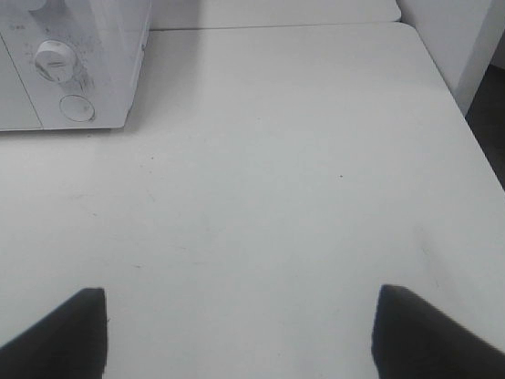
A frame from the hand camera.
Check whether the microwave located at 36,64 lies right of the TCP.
no
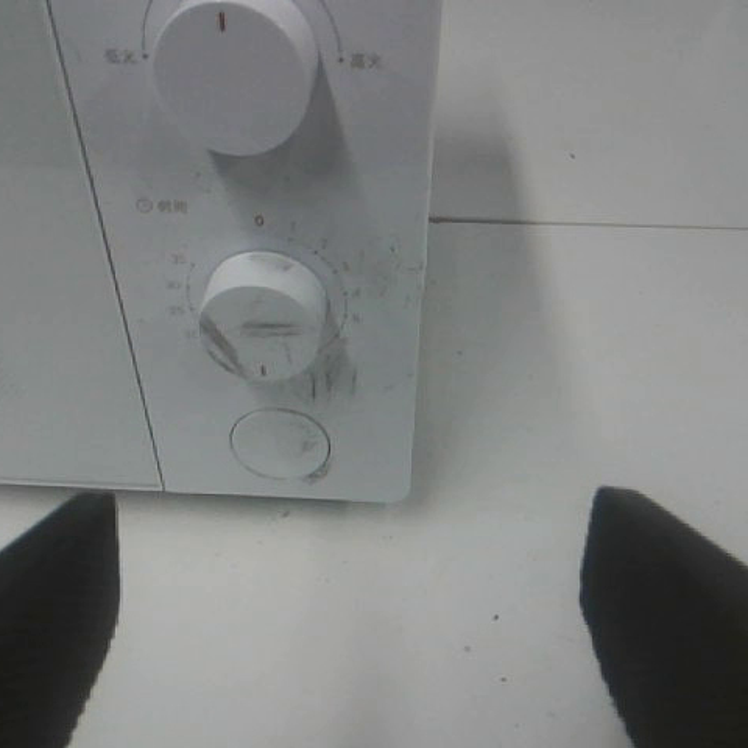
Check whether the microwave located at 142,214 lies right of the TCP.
no
